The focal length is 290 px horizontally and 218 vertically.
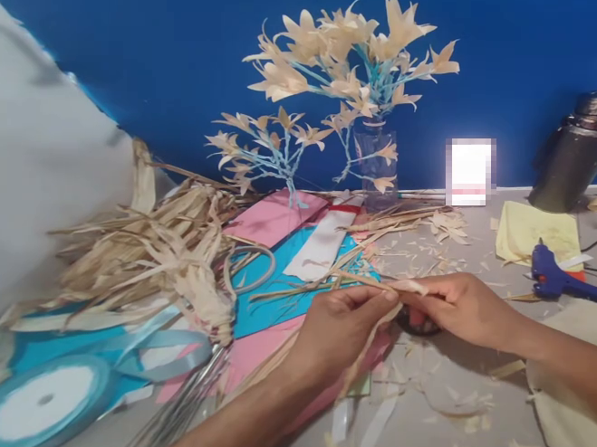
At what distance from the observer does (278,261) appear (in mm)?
468

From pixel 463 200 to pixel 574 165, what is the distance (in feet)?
0.645

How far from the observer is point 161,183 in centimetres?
62.5

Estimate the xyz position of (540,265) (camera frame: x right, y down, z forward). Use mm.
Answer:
(322, 87, 324)

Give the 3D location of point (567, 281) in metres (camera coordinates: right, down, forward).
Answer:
(0.330, 0.110, 0.289)

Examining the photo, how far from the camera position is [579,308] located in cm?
25.9

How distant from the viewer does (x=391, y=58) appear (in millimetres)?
256

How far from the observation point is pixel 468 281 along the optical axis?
9.84 inches

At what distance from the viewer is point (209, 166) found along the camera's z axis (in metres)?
0.545

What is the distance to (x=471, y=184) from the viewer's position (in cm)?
44.1

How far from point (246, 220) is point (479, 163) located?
41.1 centimetres

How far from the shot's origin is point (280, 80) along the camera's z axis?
0.863ft

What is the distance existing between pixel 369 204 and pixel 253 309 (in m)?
0.269

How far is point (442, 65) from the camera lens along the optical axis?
10.30 inches

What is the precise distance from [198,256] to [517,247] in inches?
17.19

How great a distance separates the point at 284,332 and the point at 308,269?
99 mm

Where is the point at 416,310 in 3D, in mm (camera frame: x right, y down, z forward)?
(119, 123, 298)

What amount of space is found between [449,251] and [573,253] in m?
0.189
